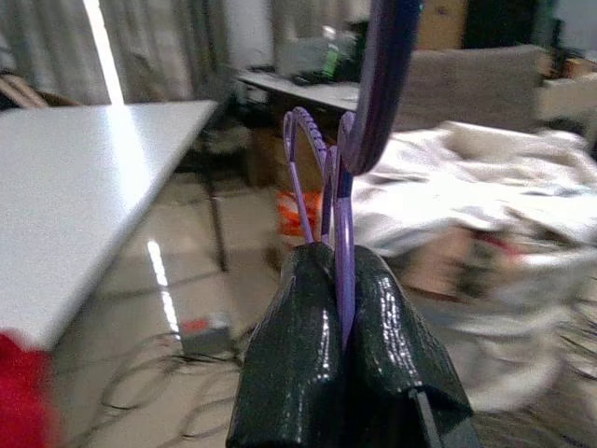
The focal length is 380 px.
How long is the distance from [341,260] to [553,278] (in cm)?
41.9

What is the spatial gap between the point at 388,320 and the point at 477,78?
91.1cm

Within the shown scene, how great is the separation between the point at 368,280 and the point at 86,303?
14.57 inches

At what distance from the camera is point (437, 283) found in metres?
0.41

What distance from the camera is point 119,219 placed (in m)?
0.48

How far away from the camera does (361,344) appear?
0.203 feet

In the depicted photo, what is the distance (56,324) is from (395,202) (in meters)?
0.36

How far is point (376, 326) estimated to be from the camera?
0.206 feet

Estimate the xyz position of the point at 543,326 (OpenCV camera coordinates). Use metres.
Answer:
(0.294, 0.124, 0.452)

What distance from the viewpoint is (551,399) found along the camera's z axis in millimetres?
567

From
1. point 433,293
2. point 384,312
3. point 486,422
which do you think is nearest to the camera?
point 384,312

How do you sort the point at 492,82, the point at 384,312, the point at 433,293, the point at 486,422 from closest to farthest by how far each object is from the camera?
the point at 384,312
the point at 433,293
the point at 486,422
the point at 492,82

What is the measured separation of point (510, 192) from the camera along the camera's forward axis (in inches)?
22.90

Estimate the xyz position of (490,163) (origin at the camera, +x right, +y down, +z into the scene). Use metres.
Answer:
(0.330, -0.103, 0.654)

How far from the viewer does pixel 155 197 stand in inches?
22.21

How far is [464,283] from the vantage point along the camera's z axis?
1.309ft

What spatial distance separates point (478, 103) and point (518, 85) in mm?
90

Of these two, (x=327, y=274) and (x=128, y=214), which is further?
(x=128, y=214)

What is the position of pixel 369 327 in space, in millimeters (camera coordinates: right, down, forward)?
(12, 17, 63)

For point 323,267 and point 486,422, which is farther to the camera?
point 486,422

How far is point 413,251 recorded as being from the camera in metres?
0.40

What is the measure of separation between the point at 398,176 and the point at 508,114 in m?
0.45

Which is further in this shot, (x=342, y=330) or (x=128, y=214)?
(x=128, y=214)
